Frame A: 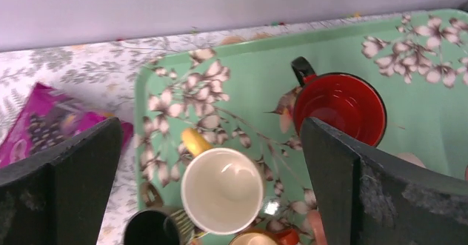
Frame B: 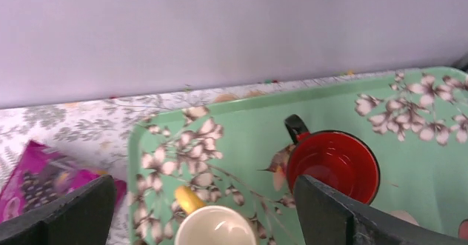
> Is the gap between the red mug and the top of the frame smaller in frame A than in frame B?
yes
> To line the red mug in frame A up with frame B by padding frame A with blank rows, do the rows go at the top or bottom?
top
